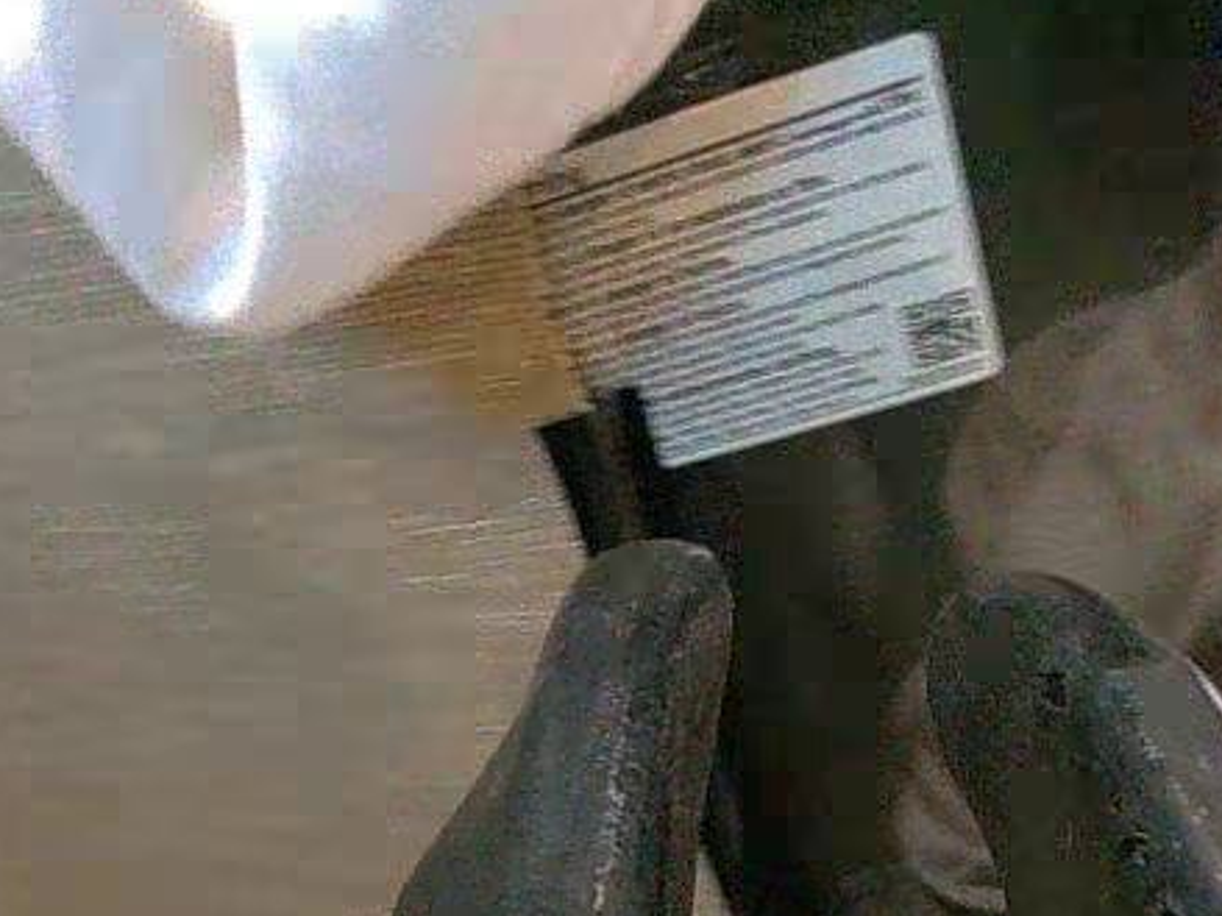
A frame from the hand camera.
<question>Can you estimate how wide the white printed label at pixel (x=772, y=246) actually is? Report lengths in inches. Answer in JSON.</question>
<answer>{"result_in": 2}</answer>
